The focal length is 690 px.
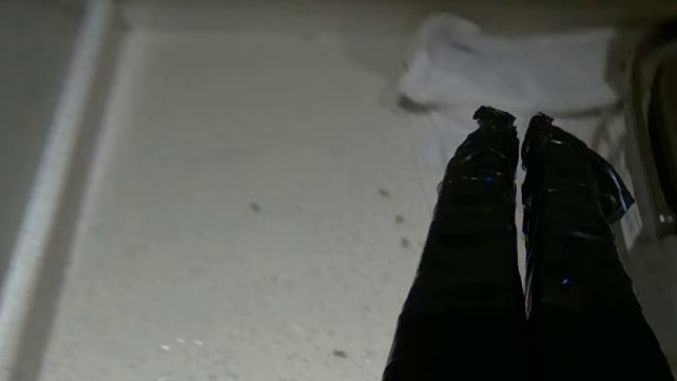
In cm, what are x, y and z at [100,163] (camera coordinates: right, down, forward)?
(-18.5, -2.1, 58.0)

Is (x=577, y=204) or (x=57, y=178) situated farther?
(x=57, y=178)

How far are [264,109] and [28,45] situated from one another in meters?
0.193

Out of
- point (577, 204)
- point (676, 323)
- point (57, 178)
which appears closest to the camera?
point (577, 204)

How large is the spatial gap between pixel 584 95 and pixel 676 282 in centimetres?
28.5

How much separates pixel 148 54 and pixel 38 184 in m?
0.197

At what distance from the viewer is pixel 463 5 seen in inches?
26.25

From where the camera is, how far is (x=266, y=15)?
672 mm

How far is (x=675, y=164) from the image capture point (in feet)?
1.242

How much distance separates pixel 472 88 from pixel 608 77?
144 mm

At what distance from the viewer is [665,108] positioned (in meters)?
0.407

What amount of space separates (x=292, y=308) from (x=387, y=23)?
30.9 cm

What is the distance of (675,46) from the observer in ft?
1.497

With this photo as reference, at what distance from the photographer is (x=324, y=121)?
61.7cm

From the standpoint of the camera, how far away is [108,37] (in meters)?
0.625

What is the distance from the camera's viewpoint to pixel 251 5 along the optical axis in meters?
0.671

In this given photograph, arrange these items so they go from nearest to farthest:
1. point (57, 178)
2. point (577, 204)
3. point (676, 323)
point (577, 204) → point (676, 323) → point (57, 178)

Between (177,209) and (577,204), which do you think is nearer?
(577,204)

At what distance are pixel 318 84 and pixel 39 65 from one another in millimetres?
229

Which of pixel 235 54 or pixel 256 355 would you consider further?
pixel 235 54

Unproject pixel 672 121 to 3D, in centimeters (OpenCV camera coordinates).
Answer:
(20.7, -4.3, 40.0)

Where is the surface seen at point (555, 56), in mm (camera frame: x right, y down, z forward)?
(208, -129, 638)

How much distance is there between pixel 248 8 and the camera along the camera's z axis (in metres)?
0.671
